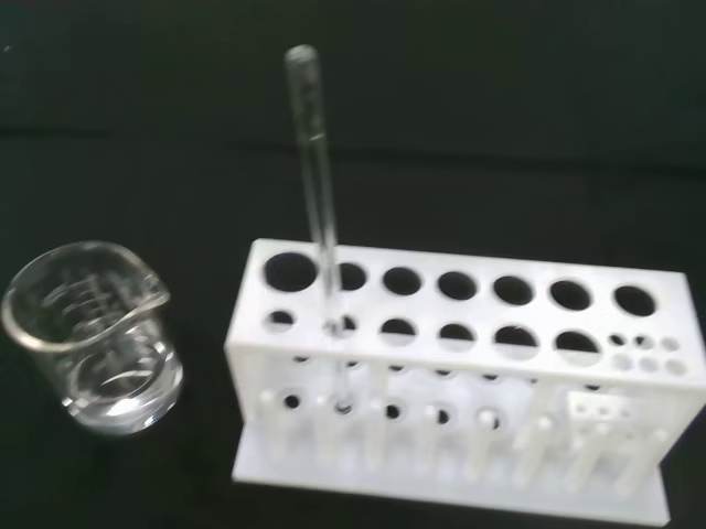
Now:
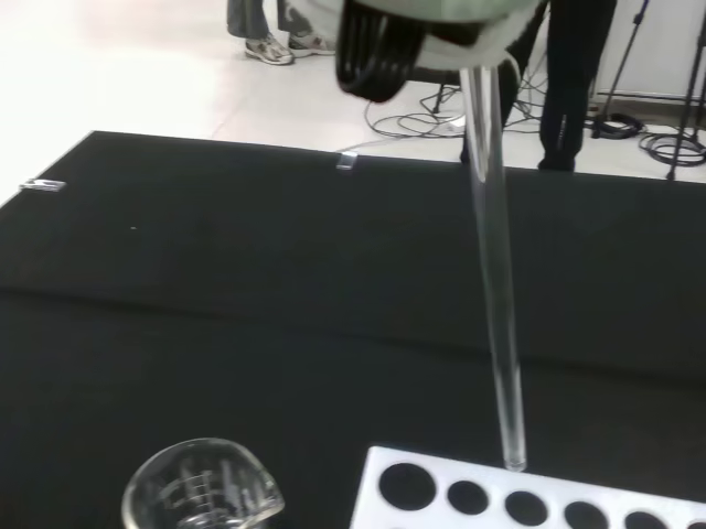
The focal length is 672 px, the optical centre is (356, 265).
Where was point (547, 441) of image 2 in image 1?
[441, 230]
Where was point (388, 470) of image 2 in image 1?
[271, 259]
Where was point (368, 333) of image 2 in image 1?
[267, 142]
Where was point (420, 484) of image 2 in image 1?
[303, 269]
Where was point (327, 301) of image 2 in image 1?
[223, 112]
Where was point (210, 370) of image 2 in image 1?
[102, 189]
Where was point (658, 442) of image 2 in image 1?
[544, 222]
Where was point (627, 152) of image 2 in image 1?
out of view
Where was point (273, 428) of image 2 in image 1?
[171, 239]
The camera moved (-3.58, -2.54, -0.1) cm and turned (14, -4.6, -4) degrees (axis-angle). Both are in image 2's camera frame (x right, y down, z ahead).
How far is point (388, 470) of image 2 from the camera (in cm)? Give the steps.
Same point in image 1: (271, 259)
Lens distortion: small
With the camera's turn undone = (271, 259) rotated by (-14, 4.6, 4) degrees = (319, 421)
Parallax in x = 319 - 388 = -69 px
Pixels from centre = 319 - 356 = -37 px
Depth = (focal length * move right - pixels from centre * move ahead) / parallax = (672 * (-3.58) - (-37) * (-0.1)) / (-69) = (-2405.76 - 3.7) / (-69) = -2409.46 / (-69) = 34.9 cm
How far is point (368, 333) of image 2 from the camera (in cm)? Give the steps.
Same point in image 1: (267, 142)
Lens distortion: small
With the camera's turn undone = (267, 142) rotated by (-14, 4.6, 4) degrees = (325, 304)
Parallax in x = 325 - 368 = -43 px
Pixels from centre = 325 - 356 = -31 px
Depth = (focal length * move right - pixels from centre * move ahead) / parallax = (672 * (-3.58) - (-31) * (-0.1)) / (-43) = (-2405.76 - 3.1) / (-43) = -2408.86 / (-43) = 56.0 cm
